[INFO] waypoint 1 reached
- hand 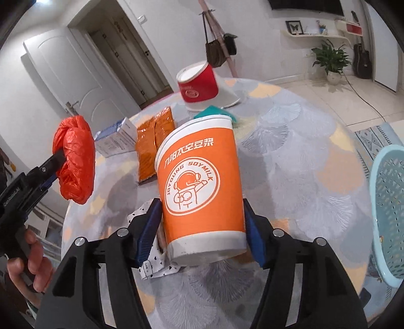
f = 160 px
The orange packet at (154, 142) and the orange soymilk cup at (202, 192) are 0.141 m apart.
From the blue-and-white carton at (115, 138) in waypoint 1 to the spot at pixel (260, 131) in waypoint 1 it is 0.245 m.
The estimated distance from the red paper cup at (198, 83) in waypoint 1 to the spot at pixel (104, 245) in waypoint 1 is 0.202 m.
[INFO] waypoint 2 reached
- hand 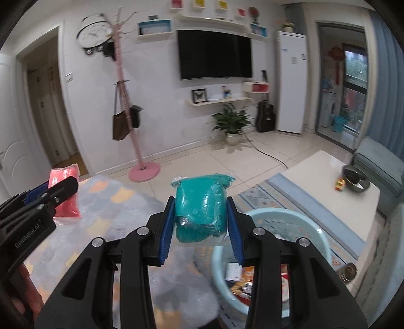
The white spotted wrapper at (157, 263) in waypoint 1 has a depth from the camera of 0.123 m.
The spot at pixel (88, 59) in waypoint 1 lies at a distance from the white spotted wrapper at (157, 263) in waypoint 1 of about 2.358 m.
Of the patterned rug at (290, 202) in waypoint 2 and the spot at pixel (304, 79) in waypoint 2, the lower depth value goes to the patterned rug at (290, 202) in waypoint 2.
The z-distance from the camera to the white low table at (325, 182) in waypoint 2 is 0.732 m.
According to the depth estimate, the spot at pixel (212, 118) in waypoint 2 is 2.013 m from the camera.
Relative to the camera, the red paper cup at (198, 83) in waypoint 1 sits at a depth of 0.188 m.
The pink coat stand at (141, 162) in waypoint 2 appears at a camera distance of 1.634 m.
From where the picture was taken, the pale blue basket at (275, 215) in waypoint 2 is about 0.349 m away.
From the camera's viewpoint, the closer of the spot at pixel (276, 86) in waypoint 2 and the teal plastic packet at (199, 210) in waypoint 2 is the teal plastic packet at (199, 210) in waypoint 2.
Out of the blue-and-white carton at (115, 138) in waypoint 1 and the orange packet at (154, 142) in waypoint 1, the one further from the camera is the blue-and-white carton.
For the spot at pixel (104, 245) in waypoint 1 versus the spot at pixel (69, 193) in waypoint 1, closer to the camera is the spot at pixel (104, 245) in waypoint 1.
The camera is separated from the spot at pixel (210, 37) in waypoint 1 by 1.075 m.
